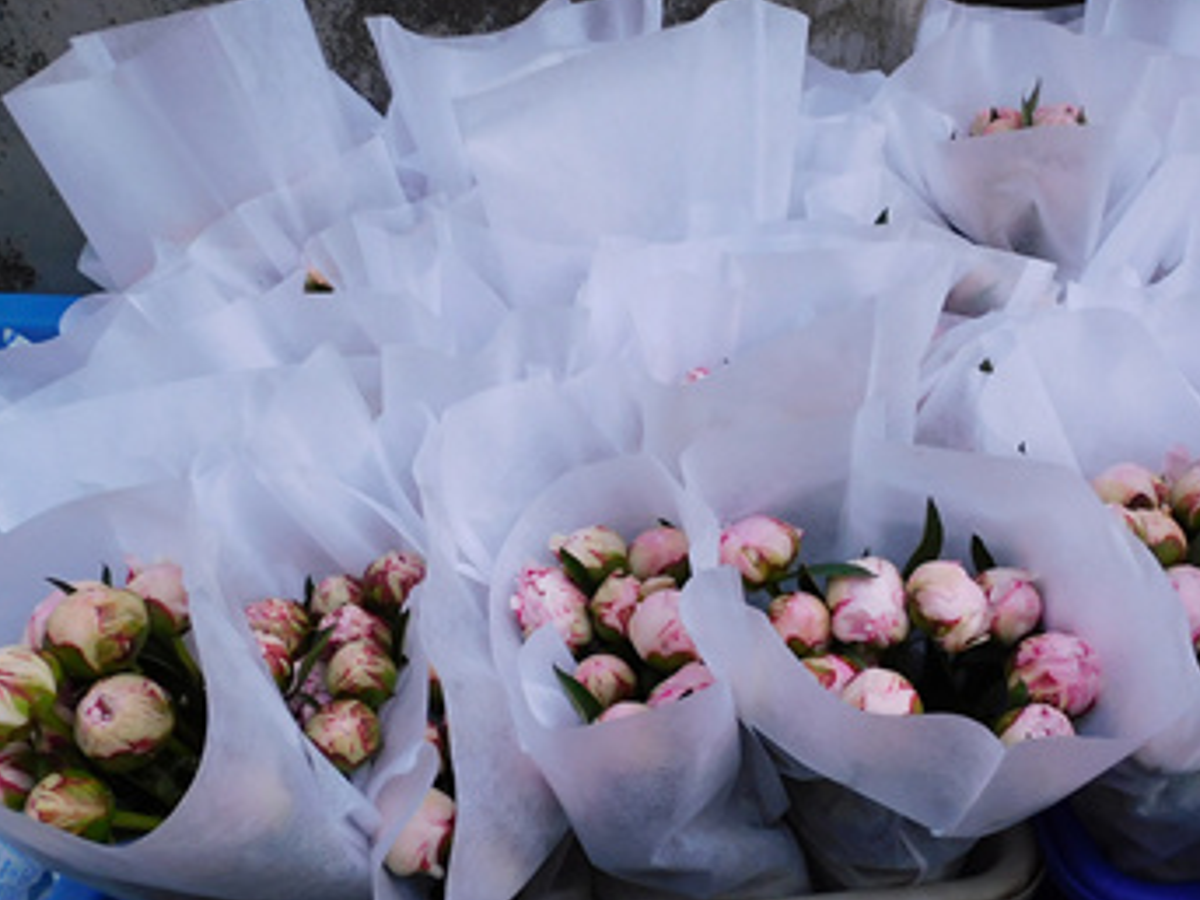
[request] How long is the flower bud cluster located at (928, 635) in actual size, in centimeters?
[reply] 19.5 cm
[request] What is the true 3D distance from the flower bud cluster located at (928, 635) to the bouquet of peonies located at (1180, 527), in centimeters?
[reply] 16.0 cm
[request] distance from camera to the flower bud cluster located at (928, 635), in centimeters?
[reply] 92.0 cm
[request] What's the distance to the bouquet of peonies located at (1180, 527) from the camera position, in centimeters?
[reply] 98.0 cm
